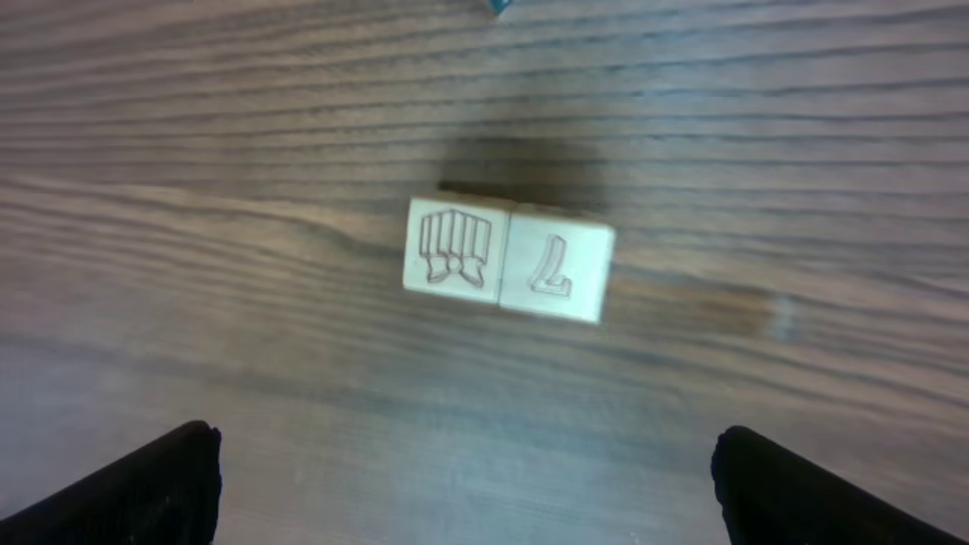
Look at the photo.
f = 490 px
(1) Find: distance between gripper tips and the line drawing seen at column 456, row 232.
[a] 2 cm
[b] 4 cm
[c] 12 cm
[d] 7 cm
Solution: [d] 7 cm
